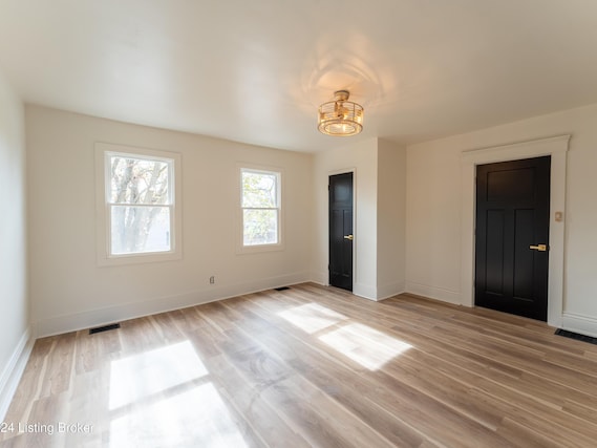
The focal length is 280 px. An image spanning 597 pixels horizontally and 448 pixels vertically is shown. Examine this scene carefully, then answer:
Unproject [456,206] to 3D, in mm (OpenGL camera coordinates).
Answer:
(2435, 272, -4106)

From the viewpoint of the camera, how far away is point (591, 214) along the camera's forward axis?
294 cm

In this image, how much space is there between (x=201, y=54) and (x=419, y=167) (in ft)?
12.1

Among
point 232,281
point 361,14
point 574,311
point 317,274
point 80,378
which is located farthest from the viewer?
point 317,274

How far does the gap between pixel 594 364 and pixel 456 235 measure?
2.08m

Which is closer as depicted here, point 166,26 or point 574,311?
point 166,26

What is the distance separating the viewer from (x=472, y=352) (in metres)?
2.65

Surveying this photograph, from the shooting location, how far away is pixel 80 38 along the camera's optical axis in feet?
6.46

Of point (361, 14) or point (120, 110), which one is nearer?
point (361, 14)

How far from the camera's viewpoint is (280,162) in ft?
16.9

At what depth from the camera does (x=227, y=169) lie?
4.53 m

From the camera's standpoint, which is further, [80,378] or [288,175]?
[288,175]

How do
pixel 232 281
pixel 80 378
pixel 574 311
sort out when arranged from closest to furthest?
pixel 80 378 → pixel 574 311 → pixel 232 281

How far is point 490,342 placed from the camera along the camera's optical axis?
2.84 meters

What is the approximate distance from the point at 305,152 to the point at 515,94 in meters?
3.40

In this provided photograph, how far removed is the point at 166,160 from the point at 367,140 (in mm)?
3034

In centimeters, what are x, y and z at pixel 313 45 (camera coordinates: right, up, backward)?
(11, 127, -196)

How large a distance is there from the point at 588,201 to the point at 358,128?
2.76 m

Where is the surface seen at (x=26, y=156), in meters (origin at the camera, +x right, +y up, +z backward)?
(-2.92, 0.72, -3.12)

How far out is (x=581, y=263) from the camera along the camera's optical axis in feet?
9.88

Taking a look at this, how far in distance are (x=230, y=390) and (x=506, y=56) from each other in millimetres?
3340

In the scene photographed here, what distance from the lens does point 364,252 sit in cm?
449

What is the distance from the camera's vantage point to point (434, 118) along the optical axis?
335 cm
